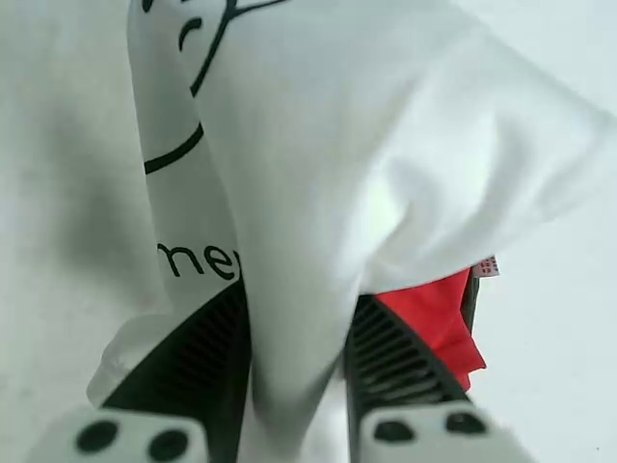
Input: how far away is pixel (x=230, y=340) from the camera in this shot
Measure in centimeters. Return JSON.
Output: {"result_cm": 12.4}
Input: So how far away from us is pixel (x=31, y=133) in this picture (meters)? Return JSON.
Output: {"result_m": 0.212}
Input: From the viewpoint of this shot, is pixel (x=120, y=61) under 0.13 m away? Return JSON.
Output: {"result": false}
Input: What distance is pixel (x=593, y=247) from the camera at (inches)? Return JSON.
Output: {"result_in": 12.6}
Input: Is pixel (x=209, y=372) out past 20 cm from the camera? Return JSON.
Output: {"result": false}
